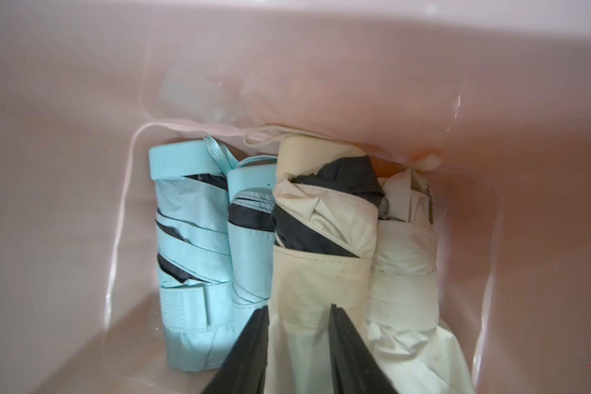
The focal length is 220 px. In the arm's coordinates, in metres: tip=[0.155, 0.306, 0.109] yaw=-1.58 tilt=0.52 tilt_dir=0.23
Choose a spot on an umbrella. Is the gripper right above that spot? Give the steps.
Umbrella: pixel (415, 348)
Spot straight below the gripper: (302, 320)
Offset right in the picture ≈ 0.059 m
Offset up in the picture ≈ -0.028 m
Picture right, in the arm's axes = (cos(yaw), sin(yaw)) = (cos(-1.58), sin(-1.58)) = (-0.009, -1.000)
Picture up, in the arm's axes = (-sin(yaw), cos(yaw)) = (1.000, -0.009)
Move = offset right · picture right + offset up · picture up = 0.059 · (-0.009, -1.000) + (-0.028) · (1.000, -0.009) = (-0.029, -0.059) m
New position = tip + move = (0.155, 0.306) + (-0.029, -0.059) = (0.126, 0.247) m
Distance to move = √((-0.029)² + (-0.059)²) = 0.066 m
Lined up (within 0.02 m)? 0.066 ≥ 0.02, so no
